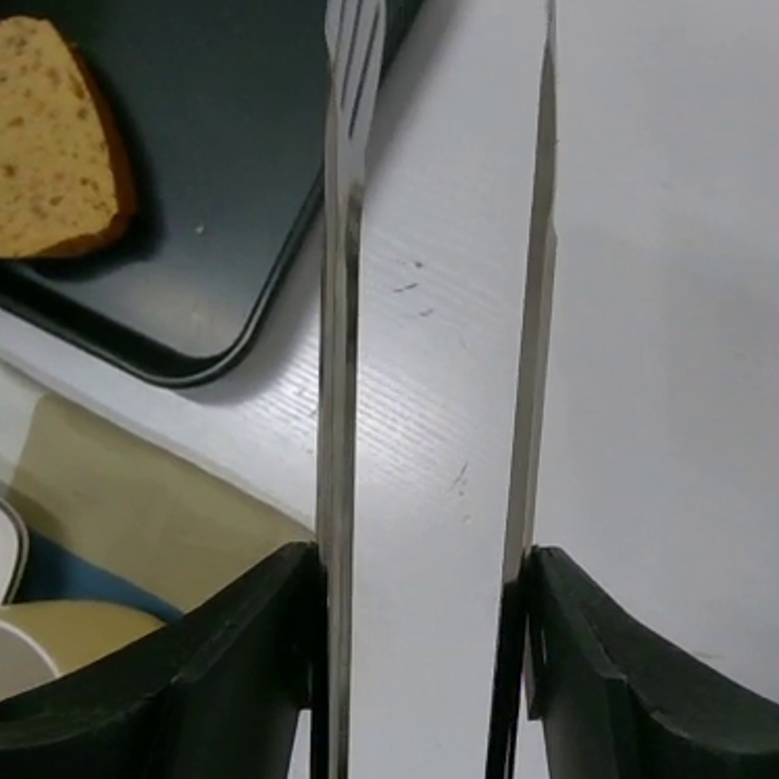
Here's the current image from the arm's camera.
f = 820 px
> Scanning sideways across the image, starting from which edge, left or right, would the black tray at 207,53 turn up sooner?
[A] right [B] left
[B]
> With x increasing rightward, is the step dx from the black tray at 207,53 to the image centre positive?
[A] no [B] yes
[B]
